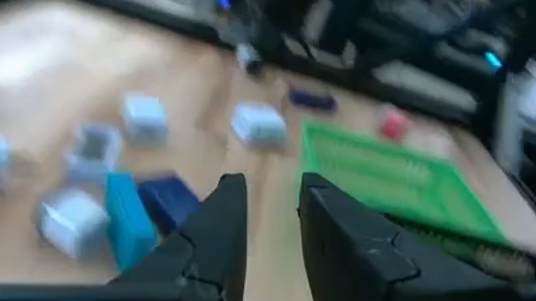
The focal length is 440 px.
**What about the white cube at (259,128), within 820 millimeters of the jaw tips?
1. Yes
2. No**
1

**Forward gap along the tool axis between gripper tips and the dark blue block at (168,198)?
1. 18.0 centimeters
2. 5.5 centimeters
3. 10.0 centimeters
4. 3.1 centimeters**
1

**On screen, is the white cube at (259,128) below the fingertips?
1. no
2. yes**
1

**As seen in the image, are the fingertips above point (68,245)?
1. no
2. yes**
2

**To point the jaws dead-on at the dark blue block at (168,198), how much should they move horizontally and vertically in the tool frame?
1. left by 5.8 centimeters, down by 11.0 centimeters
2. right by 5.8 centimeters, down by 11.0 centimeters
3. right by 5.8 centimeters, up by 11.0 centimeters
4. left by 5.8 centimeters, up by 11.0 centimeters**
1

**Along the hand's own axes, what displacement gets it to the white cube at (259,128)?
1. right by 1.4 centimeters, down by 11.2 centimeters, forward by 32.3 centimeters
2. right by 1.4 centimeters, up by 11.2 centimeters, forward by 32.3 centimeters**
1

